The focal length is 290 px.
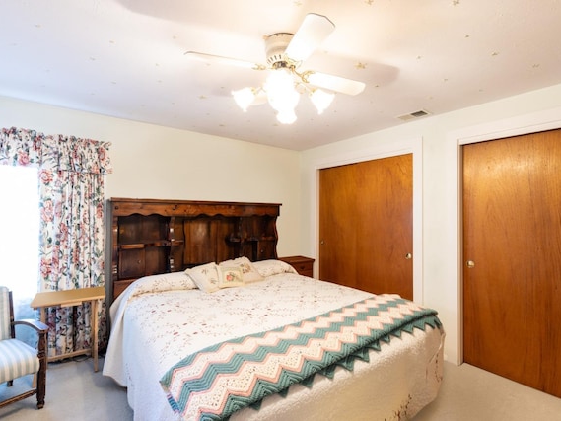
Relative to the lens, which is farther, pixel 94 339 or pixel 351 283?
pixel 351 283

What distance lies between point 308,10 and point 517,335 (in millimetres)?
2958

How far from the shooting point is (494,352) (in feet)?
8.46

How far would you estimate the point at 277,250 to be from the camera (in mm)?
4207

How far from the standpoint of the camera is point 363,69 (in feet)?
6.53

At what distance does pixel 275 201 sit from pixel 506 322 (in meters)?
2.92

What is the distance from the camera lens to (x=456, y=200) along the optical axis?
2735mm

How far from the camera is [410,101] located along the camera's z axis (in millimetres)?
2514

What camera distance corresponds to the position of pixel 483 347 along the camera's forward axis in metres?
2.64

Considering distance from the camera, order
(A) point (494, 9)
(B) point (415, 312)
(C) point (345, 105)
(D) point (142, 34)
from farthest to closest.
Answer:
1. (C) point (345, 105)
2. (B) point (415, 312)
3. (D) point (142, 34)
4. (A) point (494, 9)

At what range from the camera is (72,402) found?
224 cm

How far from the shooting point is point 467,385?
7.96 feet

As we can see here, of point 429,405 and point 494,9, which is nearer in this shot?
point 494,9

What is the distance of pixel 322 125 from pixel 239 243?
1.77 meters

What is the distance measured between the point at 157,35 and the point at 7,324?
97.9 inches

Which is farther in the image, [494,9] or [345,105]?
[345,105]

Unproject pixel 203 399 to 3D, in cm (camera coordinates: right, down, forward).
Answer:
(-31, 76, 119)

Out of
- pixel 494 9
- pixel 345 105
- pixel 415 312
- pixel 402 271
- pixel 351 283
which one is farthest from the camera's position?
pixel 351 283

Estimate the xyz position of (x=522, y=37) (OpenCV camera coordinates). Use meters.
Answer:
(1.35, -0.96, 1.59)

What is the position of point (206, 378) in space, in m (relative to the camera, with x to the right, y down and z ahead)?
(-0.32, 0.73, 1.29)

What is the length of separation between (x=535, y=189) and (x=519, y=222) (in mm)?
292

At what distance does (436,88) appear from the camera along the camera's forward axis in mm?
2261

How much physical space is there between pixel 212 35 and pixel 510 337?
10.7 ft
